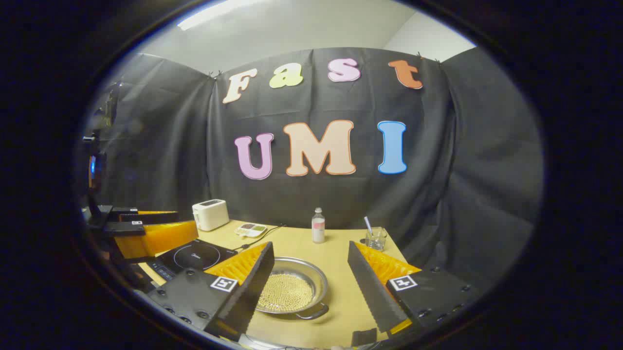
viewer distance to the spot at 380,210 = 80.7 cm.
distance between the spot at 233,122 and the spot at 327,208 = 85.9 cm.
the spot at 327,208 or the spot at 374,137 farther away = The spot at 327,208.
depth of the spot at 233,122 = 87.0 cm.
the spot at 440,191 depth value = 69.7 cm.
